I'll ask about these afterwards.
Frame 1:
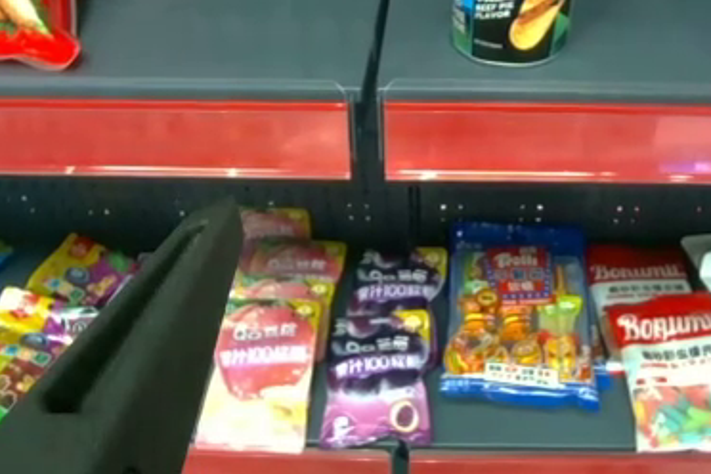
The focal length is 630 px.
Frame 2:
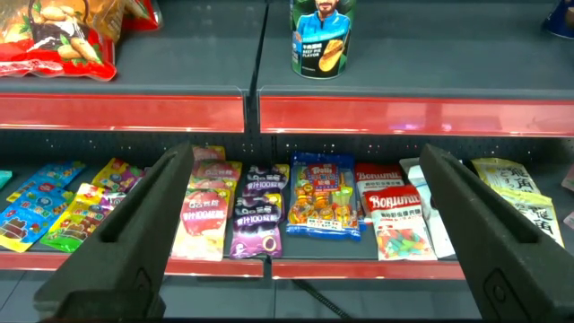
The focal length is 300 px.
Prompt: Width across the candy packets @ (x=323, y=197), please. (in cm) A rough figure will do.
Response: Approx. 15cm.

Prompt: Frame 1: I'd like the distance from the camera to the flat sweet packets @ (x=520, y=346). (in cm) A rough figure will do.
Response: Approx. 65cm.

